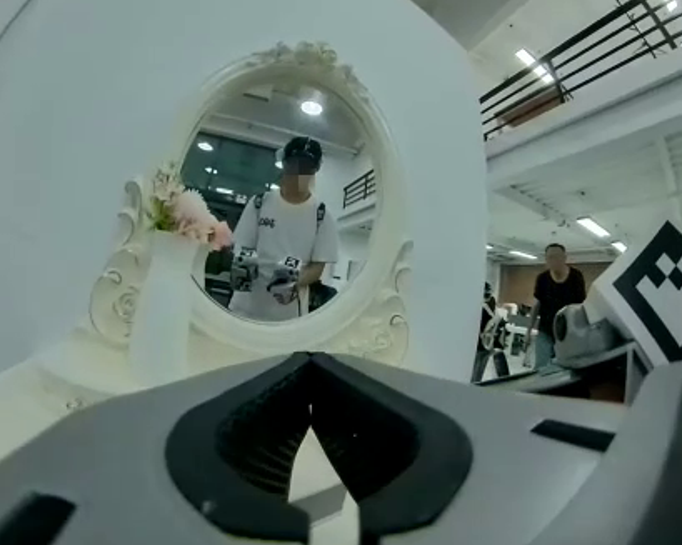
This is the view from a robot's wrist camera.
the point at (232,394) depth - 3.0 inches.
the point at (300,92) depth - 19.2 inches.
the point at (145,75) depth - 12.6 inches.
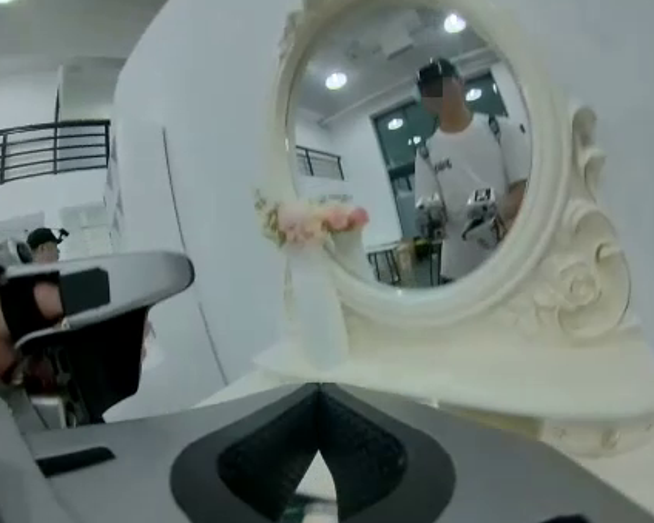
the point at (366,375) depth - 13.9 inches.
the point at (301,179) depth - 20.1 inches.
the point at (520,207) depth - 10.9 inches.
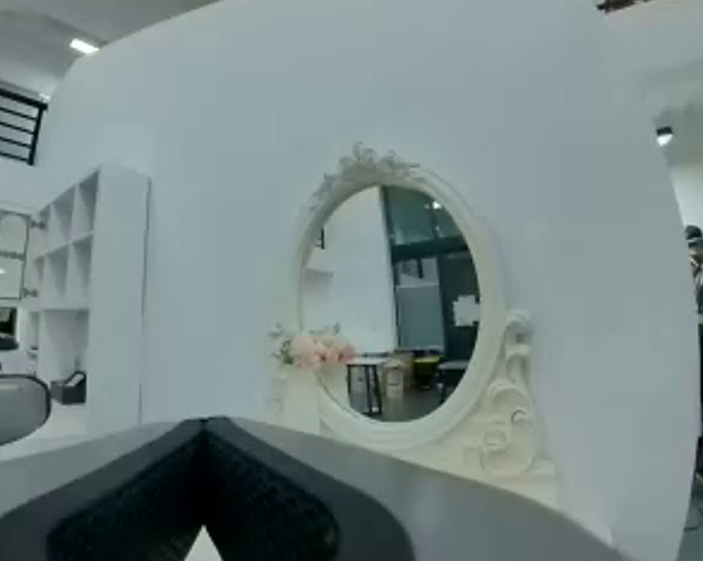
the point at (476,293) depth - 31.5 inches.
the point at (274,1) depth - 44.0 inches.
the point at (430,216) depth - 33.7 inches.
